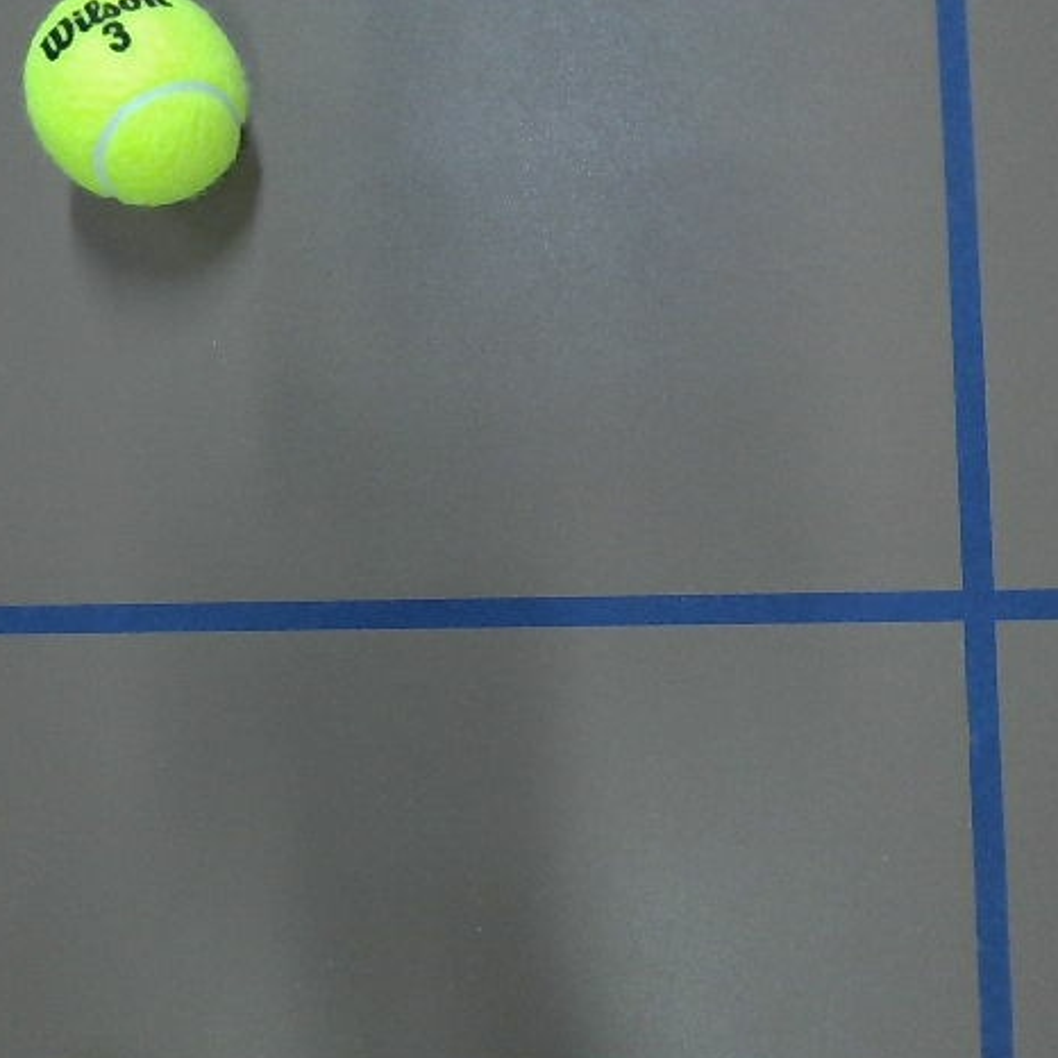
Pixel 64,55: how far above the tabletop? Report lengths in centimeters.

about 6.4 centimetres

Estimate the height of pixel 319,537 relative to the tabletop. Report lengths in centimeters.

about 0.0 centimetres

